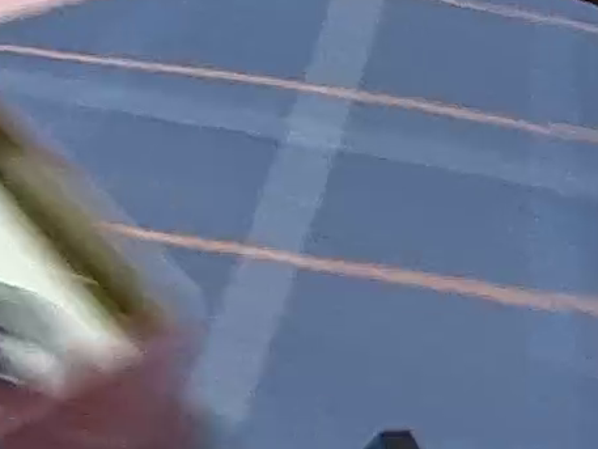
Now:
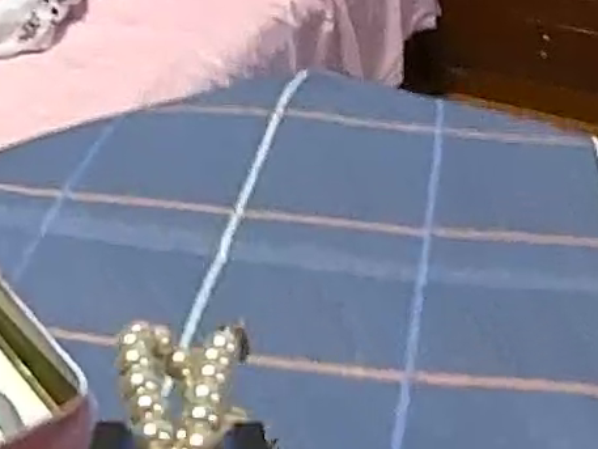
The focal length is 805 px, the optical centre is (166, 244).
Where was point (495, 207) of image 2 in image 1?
out of view
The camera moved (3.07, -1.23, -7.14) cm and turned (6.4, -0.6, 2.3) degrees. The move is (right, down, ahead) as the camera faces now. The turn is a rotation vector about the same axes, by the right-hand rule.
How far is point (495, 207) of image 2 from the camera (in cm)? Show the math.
In image 1: out of view, so can't triangulate
Estimated depth ≈ 36.7 cm
